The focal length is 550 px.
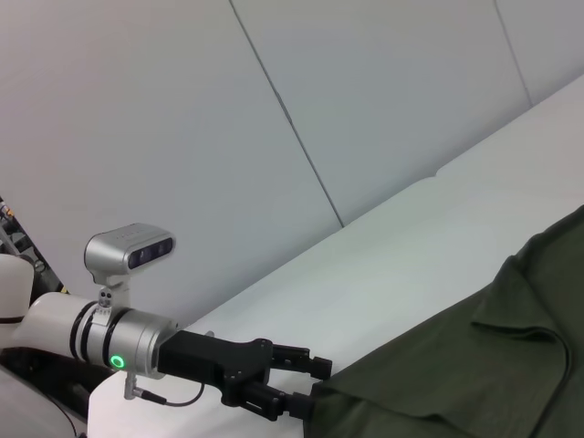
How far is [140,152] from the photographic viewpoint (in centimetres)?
77.0

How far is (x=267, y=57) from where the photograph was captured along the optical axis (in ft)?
2.607

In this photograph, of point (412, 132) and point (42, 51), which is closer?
point (42, 51)

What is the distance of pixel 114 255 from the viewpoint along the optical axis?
468mm

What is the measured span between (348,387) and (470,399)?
0.111 meters

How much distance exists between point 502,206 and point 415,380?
29.7cm

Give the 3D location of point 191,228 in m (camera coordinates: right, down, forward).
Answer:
(-0.157, 0.011, 0.816)

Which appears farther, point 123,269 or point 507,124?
point 507,124

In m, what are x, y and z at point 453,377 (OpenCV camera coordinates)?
(0.122, 0.122, 0.437)

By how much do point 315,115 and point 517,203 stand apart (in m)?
0.326

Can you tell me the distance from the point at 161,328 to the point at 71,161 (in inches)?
14.22

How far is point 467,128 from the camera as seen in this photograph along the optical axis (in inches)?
36.21

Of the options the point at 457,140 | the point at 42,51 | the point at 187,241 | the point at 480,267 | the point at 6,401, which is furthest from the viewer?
the point at 6,401

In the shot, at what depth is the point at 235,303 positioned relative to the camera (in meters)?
0.805

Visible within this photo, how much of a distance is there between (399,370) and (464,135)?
1.828ft

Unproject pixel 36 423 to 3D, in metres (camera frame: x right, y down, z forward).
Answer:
(-0.824, 0.642, 1.765)

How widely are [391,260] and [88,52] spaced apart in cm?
47.1

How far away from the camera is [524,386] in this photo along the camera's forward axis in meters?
0.395

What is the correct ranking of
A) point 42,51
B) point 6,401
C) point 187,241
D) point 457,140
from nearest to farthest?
point 42,51 → point 187,241 → point 457,140 → point 6,401

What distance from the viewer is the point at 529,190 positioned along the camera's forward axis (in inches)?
26.30

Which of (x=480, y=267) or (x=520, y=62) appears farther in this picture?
(x=520, y=62)

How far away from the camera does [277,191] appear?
0.844 metres

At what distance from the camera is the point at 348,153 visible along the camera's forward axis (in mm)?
865
